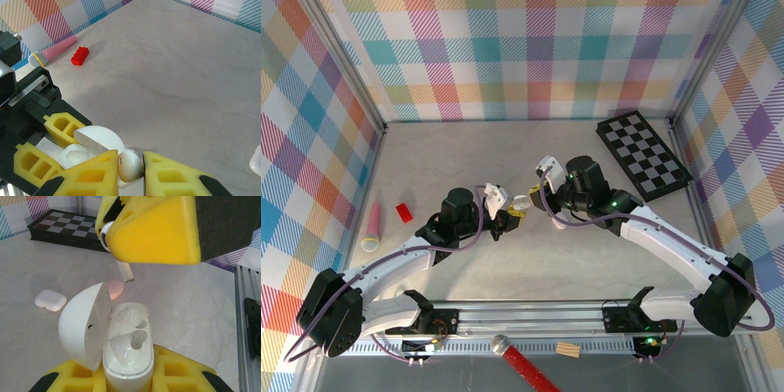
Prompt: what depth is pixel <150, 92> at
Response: 40.6 centimeters

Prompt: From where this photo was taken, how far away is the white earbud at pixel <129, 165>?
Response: 8.0 centimeters

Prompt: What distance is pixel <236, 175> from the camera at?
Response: 28.0 centimeters

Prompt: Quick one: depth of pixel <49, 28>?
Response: 59.6 centimeters

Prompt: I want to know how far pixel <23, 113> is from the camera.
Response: 12.8 centimeters

